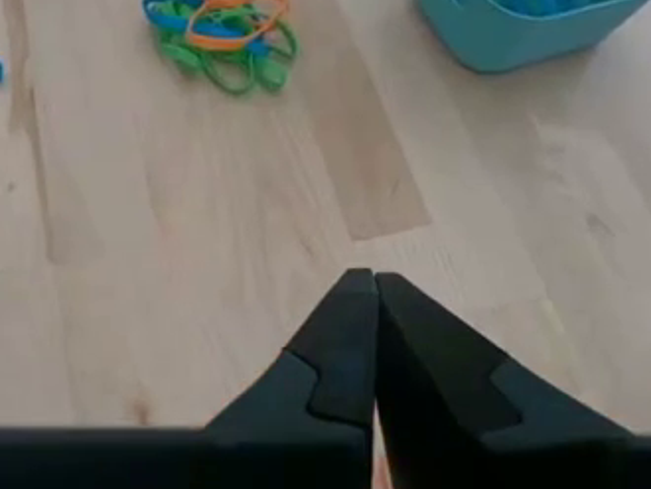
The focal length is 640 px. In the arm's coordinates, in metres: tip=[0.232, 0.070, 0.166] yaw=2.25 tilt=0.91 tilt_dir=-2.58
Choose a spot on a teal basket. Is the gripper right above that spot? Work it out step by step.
Teal basket: pixel (502, 40)
Spot straight below the gripper: (277, 457)
Error right in the image ≈ 0.121 m
Error up in the image ≈ 0.223 m
Image right, in the arm's axes = (cos(yaw), sin(yaw)) = (cos(2.25), sin(2.25)) = (-0.628, 0.778)
Image up, in the arm's axes = (-sin(yaw), cos(yaw)) = (-0.778, -0.628)
Move = error right × image right + error up × image up = 0.121 × (-0.628, 0.778) + 0.223 × (-0.778, -0.628) = (-0.249, -0.046) m
Goal = tip + move = (0.232, 0.070) + (-0.249, -0.046) = (-0.017, 0.024) m
Distance to move = √((-0.249)² + (-0.046)²) = 0.253 m
Lined up (within 0.02 m)? 0.253 ≥ 0.02, so no
